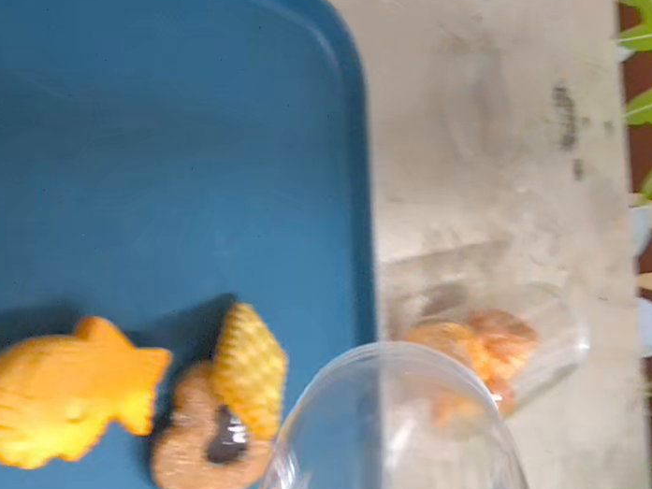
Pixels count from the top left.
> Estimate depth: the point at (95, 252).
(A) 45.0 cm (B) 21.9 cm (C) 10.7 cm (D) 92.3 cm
(B)
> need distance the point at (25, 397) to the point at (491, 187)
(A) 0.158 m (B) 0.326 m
(B)
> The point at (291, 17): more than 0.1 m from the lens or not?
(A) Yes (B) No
(A)
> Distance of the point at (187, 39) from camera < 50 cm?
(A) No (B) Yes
(B)
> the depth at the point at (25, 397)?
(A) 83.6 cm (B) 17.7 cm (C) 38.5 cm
(B)
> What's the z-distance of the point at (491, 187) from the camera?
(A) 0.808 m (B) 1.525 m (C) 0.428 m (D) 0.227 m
(C)
